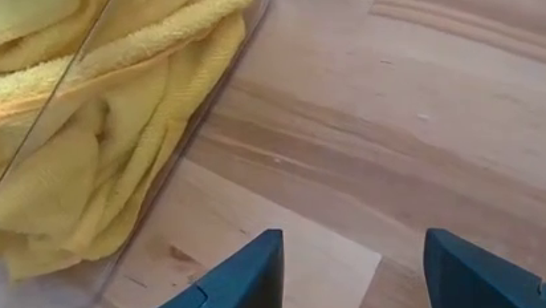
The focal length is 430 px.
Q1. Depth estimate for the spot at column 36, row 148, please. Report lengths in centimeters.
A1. 20.4 centimeters

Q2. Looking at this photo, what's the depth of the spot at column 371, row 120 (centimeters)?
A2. 19.9 centimeters

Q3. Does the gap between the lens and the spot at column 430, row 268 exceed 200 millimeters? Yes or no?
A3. No

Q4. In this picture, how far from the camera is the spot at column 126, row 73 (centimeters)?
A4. 21.2 centimeters

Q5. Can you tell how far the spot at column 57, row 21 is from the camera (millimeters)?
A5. 194 millimeters

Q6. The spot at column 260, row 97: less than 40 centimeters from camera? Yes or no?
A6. Yes

